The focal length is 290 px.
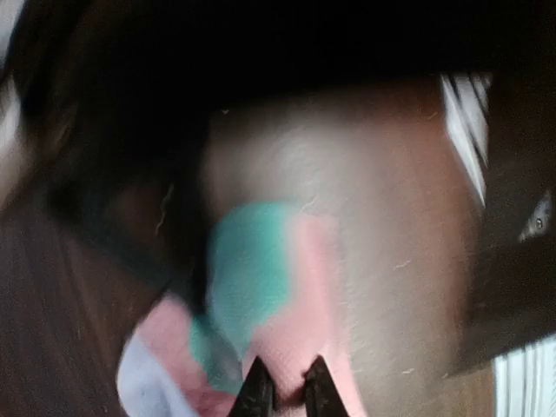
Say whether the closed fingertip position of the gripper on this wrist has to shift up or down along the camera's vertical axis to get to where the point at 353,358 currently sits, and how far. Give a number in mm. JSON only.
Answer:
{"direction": "down", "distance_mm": 20}

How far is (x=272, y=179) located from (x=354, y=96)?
0.244 ft

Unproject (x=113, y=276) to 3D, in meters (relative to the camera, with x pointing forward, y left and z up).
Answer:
(0.114, 0.077, -0.027)

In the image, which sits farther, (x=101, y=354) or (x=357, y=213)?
(x=357, y=213)

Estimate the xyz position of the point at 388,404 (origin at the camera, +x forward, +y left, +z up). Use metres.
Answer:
(0.139, -0.060, -0.108)

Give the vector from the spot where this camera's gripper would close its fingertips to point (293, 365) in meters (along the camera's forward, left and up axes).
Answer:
(-0.016, -0.001, 0.010)

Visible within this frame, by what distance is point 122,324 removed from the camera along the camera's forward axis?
111 millimetres

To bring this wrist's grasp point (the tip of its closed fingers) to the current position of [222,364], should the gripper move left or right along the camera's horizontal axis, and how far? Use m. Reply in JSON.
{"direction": "left", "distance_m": 0.027}

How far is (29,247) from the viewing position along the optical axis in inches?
4.06

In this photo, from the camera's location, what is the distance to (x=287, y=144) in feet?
0.476

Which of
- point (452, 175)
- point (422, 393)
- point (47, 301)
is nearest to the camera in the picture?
point (47, 301)

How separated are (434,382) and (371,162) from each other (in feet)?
0.471

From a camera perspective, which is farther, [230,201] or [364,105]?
[364,105]

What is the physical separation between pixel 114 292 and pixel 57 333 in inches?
1.52

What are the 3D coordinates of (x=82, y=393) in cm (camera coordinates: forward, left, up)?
(9.9, 9.8, -8.4)

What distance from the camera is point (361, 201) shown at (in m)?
0.151

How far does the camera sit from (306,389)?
75 millimetres

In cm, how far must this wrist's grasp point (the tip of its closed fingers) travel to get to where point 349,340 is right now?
5.6

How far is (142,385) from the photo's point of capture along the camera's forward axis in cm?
10.7

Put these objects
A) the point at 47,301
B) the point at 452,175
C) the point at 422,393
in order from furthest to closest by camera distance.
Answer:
the point at 452,175 > the point at 422,393 > the point at 47,301

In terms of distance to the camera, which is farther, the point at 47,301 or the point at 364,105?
the point at 364,105

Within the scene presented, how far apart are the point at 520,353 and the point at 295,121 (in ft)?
0.845

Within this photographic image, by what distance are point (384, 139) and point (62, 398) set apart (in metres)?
0.225

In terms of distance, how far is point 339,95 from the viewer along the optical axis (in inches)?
6.23

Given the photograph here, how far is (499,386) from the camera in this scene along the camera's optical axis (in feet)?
0.541

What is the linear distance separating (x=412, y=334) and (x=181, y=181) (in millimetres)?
149

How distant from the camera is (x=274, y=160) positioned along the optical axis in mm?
142
